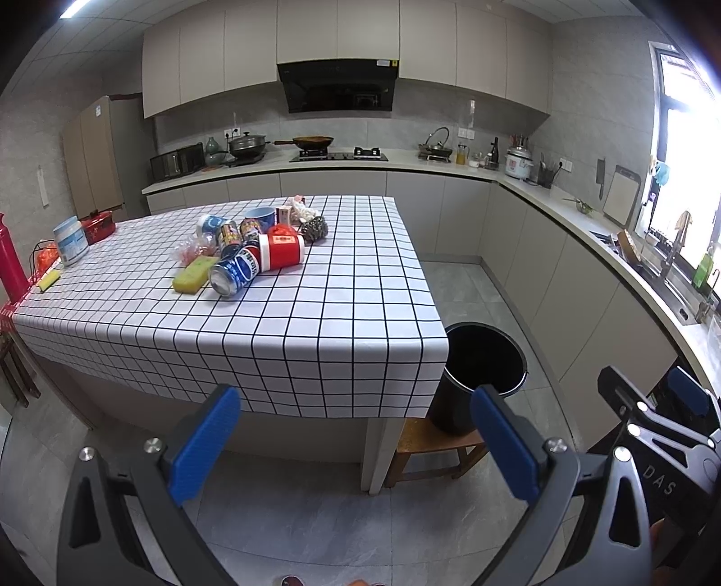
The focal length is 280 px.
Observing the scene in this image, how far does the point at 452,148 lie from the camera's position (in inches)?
81.39

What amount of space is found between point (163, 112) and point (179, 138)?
16.66 inches

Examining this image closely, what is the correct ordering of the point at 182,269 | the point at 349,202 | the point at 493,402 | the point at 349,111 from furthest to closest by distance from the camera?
the point at 349,111
the point at 349,202
the point at 182,269
the point at 493,402

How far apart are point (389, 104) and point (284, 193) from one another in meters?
1.15

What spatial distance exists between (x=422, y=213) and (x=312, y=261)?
1.70 m

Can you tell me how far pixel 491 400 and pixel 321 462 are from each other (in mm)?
1117

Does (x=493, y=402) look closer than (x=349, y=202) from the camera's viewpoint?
Yes

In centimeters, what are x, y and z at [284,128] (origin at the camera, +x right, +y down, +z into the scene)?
(-59.2, -158.1, 201.2)

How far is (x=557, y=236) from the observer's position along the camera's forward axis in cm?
114.1

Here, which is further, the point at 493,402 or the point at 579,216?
the point at 579,216

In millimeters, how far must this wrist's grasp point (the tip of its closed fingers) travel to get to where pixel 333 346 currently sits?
231

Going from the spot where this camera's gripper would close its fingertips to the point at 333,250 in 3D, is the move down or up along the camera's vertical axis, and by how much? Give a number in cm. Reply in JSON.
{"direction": "up", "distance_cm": 15.2}

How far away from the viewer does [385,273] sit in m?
0.50

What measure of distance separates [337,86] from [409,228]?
1.32 metres

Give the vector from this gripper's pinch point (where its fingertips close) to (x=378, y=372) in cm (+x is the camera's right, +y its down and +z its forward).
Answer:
(3.9, 5.7, 25.1)

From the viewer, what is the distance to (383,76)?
1.52 metres

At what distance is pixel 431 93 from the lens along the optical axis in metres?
1.76

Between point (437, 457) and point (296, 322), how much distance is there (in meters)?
0.97

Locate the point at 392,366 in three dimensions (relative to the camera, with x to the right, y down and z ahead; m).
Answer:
(0.057, 0.082, 0.374)

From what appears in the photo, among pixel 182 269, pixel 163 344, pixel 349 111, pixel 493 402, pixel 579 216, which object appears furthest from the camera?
pixel 349 111

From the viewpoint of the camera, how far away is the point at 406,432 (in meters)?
0.71

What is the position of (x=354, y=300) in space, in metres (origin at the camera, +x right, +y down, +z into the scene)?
(0.005, -0.011, 0.432)

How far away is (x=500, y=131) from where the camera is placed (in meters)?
1.90

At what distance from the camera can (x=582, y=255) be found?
95.8 centimetres

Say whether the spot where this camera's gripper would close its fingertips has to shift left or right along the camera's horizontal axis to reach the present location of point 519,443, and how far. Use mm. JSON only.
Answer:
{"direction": "right", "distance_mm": 57}

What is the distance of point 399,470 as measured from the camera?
2.600ft

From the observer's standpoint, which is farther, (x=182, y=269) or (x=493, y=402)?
(x=182, y=269)
